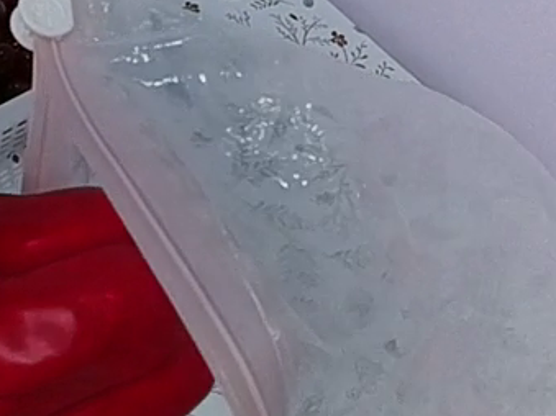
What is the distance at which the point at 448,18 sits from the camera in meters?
0.490

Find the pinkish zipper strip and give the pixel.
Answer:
(148,212)

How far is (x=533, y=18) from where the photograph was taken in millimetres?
436

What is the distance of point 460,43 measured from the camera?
49.8 centimetres

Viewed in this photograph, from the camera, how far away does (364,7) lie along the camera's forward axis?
0.542m

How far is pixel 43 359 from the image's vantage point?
9.6cm

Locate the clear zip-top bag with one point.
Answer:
[419,253]

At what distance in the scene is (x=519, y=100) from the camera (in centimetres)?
49.5

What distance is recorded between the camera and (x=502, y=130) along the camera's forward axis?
0.514 meters

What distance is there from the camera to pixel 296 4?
52.6cm

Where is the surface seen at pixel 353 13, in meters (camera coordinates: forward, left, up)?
(0.555, -0.080, 0.201)
